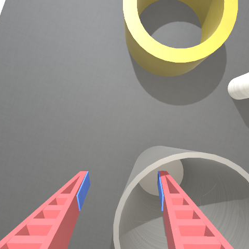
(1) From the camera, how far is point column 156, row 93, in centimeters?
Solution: 19.6
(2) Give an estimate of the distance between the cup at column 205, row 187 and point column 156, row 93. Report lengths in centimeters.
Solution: 10.8
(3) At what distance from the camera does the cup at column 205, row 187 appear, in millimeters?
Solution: 148
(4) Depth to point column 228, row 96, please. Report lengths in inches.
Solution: 7.6
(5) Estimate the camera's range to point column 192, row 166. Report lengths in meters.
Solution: 0.165
